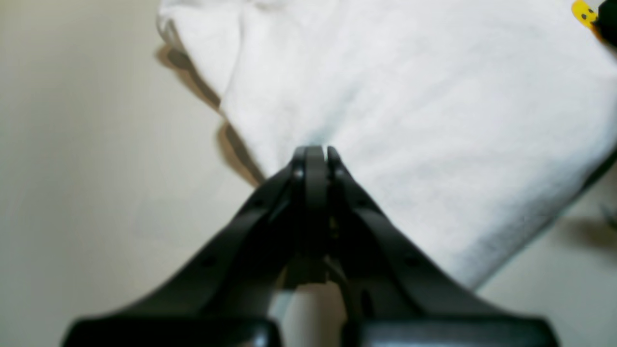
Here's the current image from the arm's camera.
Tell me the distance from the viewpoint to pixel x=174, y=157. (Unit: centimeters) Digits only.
14.7
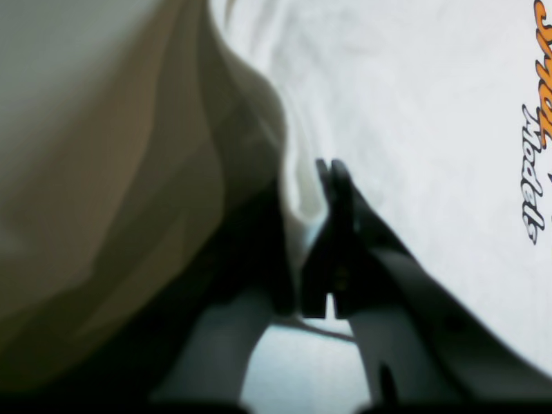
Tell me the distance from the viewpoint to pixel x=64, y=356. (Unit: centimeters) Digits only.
9.3
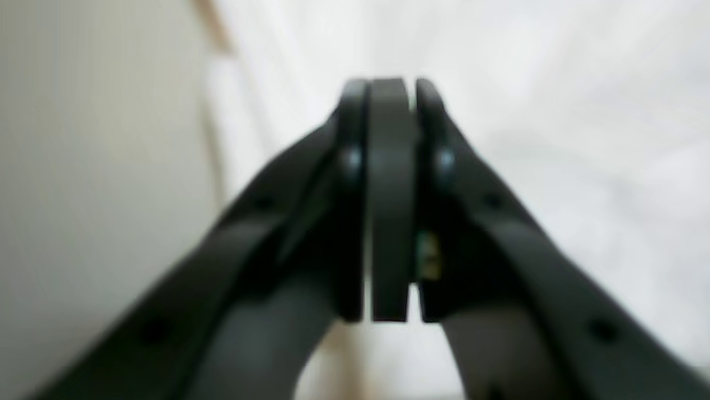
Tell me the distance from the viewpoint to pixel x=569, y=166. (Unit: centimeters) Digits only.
14.7
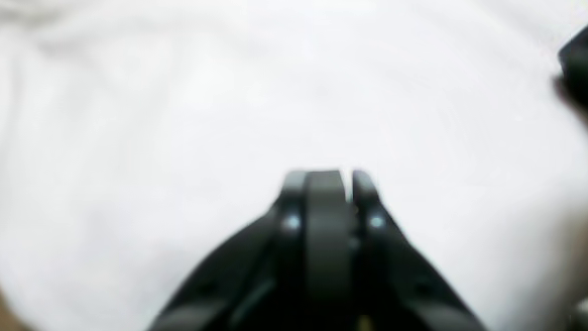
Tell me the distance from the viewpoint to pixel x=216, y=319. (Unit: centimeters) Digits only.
7.8
